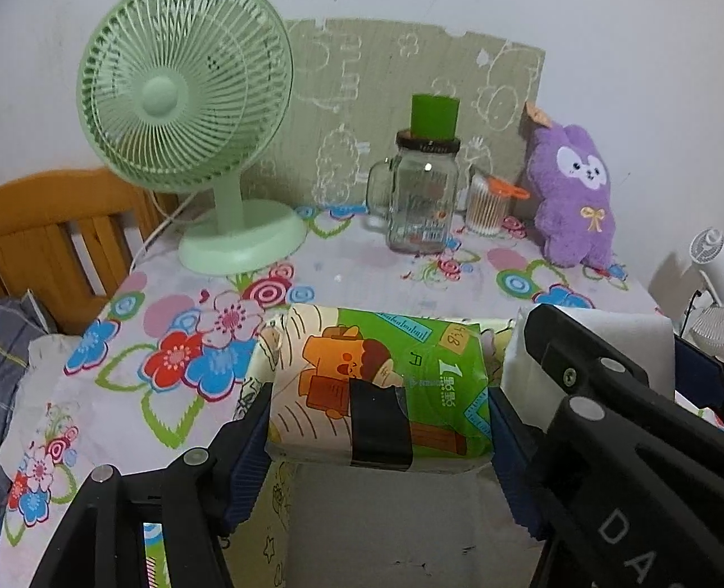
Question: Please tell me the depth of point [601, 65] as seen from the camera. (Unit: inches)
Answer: 13.8 in or so.

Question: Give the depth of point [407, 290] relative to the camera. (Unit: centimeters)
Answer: 35.6 cm.

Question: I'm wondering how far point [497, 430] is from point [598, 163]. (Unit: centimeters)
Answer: I get 48.1 cm.

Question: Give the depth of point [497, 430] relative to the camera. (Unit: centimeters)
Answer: Its depth is about 8.7 cm.

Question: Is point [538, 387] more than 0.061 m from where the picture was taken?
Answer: yep

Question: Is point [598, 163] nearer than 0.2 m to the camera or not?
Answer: nope

